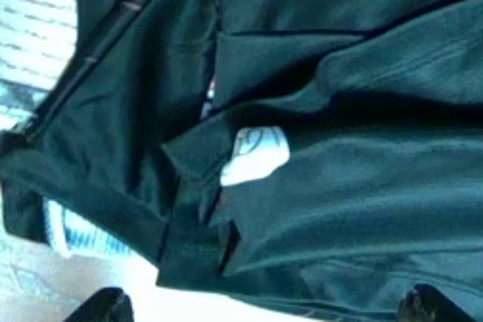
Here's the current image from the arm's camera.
### The small white tag at (259, 144) — how wide is it in reality? I need it in cm. Round it. Digits only.
2

### Give me the depth of the small white tag at (259, 144). I need it in cm. Round it. Digits only.
19

